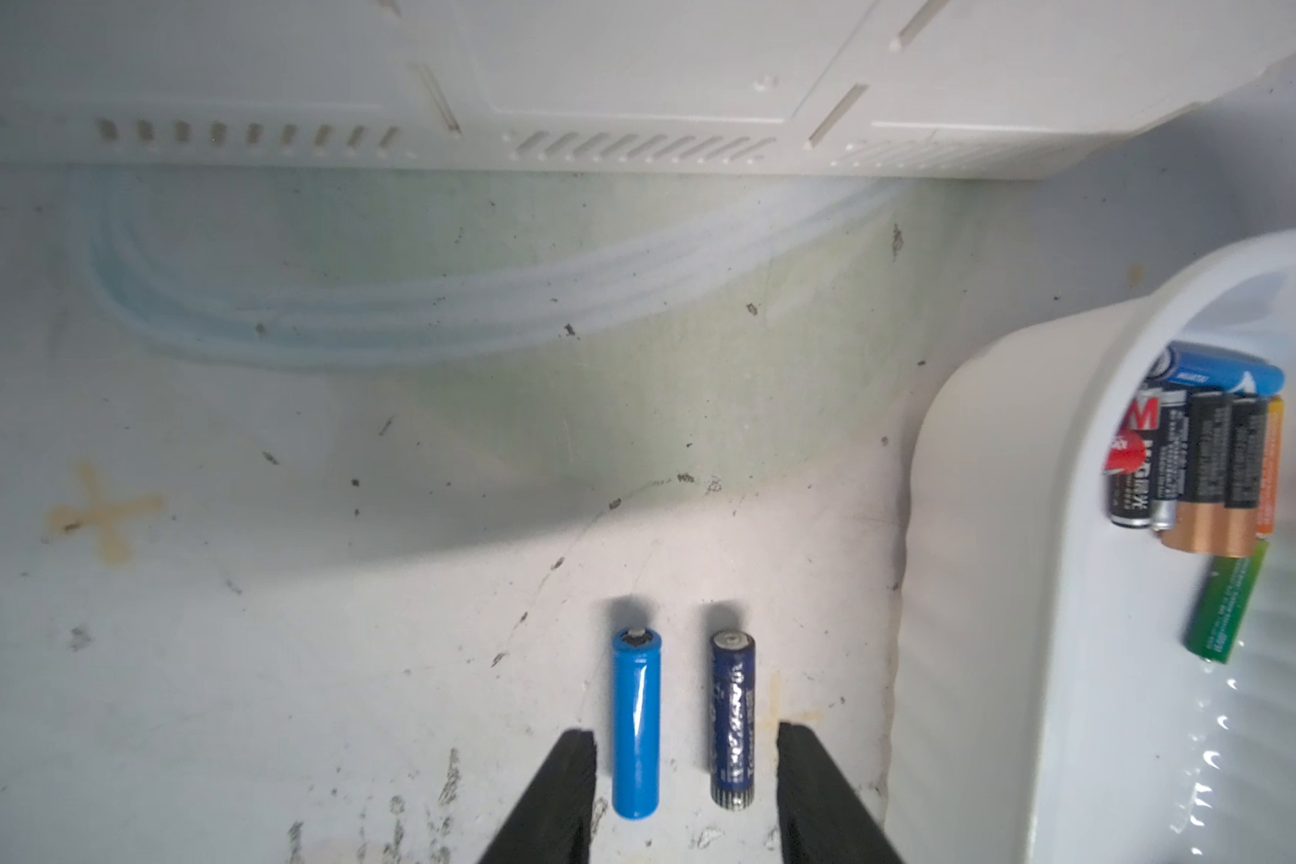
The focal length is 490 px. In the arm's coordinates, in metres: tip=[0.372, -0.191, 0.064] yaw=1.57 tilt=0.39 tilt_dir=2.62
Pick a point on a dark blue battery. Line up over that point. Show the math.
Dark blue battery: pixel (732, 645)
Where the gripper would land: (652, 610)
Error right in the picture ≈ 0.022 m
Error up in the picture ≈ -0.007 m
Picture right, in the arm's axes = (cos(yaw), sin(yaw)) = (cos(1.57), sin(1.57)) = (0.001, 1.000)
Picture up, in the arm's axes = (-sin(yaw), cos(yaw)) = (-1.000, 0.001)
Move = error right × picture right + error up × picture up = 0.022 × (0.001, 1.000) + (-0.007) × (-1.000, 0.001) = (0.007, 0.022) m
Target = tip + move = (0.372, -0.191) + (0.007, 0.022) = (0.379, -0.169) m
Length of the move = √(0.007² + 0.022²) = 0.023 m
Lined up already (within 0.02 m)? 0.023 ≥ 0.02, so no
